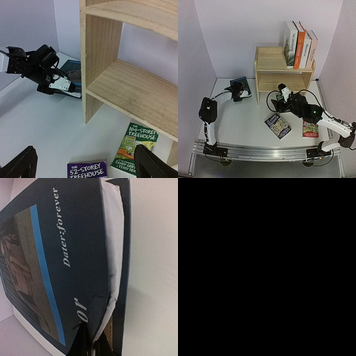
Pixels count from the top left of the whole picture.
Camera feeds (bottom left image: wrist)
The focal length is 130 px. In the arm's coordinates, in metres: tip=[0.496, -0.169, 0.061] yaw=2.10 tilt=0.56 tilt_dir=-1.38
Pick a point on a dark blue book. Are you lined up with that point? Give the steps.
Dark blue book: pixel (51, 263)
Spot straight below the gripper: (116, 300)
Offset right in the picture ≈ -0.026 m
Offset up in the picture ≈ 0.055 m
Picture right, in the arm's axes = (cos(yaw), sin(yaw)) = (cos(2.10), sin(2.10)) = (-0.505, 0.863)
Picture up, in the arm's axes = (-sin(yaw), cos(yaw)) = (-0.863, -0.505)
Move = offset right · picture right + offset up · picture up = -0.026 · (-0.505, 0.863) + 0.055 · (-0.863, -0.505) = (-0.034, -0.050) m
Goal = tip + move = (0.496, -0.169) + (-0.034, -0.050) = (0.462, -0.219) m
Length of the move = √((-0.034)² + (-0.050)²) = 0.060 m
Lined up (within 0.02 m)? 0.060 ≥ 0.02, so no
